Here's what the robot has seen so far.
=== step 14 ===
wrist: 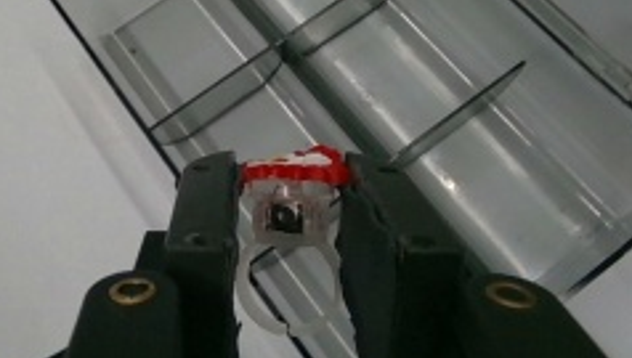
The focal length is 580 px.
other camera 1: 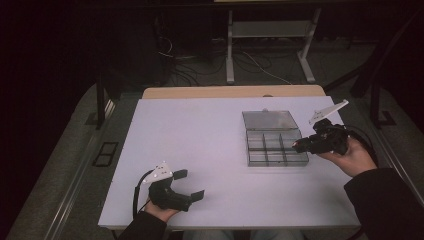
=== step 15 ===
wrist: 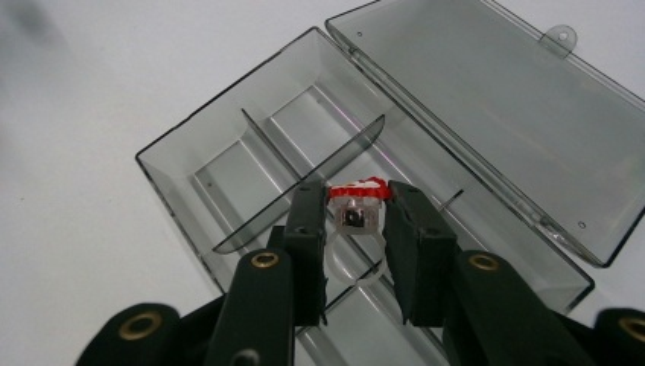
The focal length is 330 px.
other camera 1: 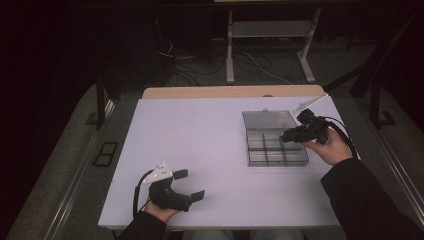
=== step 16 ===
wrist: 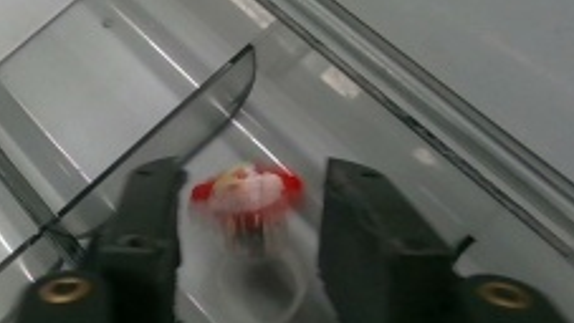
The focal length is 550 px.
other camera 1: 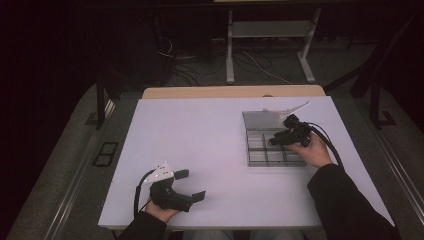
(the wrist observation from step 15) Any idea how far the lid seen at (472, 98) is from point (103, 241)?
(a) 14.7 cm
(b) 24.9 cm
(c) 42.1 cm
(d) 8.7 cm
(b)
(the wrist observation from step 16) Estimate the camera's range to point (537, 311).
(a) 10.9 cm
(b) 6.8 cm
(b)
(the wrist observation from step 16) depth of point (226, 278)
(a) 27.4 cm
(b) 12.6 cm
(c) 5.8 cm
(b)
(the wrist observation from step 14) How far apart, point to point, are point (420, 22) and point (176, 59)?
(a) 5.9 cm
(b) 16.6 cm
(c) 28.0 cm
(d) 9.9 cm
(d)
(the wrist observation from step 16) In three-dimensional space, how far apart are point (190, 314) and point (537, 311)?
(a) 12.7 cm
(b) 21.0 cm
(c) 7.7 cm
(c)
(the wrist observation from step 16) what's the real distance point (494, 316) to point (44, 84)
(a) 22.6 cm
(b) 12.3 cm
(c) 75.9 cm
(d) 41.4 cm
(b)
